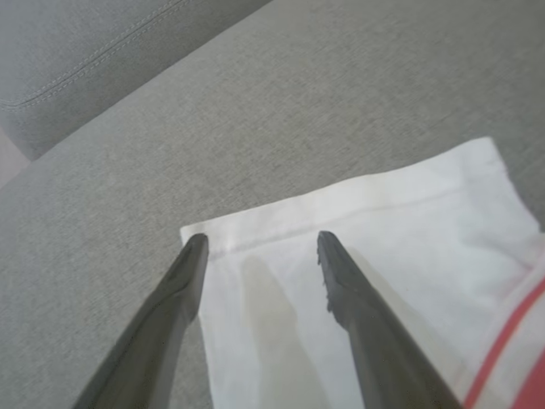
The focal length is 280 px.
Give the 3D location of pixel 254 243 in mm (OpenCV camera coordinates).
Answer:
(-8, 18, 127)

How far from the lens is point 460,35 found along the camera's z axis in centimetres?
15.5

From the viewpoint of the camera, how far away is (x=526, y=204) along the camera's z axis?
11.5 cm

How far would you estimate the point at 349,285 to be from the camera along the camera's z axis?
0.261 feet

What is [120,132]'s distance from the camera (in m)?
0.18

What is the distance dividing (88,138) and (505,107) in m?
0.24

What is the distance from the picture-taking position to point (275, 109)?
0.513 feet

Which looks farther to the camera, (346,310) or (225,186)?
(225,186)

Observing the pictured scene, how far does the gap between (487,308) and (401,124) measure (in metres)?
0.09

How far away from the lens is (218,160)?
14.9cm

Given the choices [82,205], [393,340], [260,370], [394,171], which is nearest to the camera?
[393,340]

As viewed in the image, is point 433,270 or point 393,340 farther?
point 433,270

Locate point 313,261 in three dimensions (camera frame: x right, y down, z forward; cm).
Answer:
(1.7, 2.5, 11.9)

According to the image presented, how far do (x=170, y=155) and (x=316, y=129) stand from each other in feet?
0.27

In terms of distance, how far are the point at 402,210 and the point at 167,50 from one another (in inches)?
11.71

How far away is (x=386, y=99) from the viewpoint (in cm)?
14.6

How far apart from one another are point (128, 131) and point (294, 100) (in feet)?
0.35

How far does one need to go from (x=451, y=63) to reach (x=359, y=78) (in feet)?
0.15

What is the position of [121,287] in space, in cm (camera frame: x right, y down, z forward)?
(-7.3, 4.0, 13.0)

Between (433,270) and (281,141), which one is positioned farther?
(281,141)

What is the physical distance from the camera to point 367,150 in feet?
0.45

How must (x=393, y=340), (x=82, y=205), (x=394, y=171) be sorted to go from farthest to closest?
(x=82, y=205) > (x=394, y=171) > (x=393, y=340)

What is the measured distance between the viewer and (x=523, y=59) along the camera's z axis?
0.465 feet
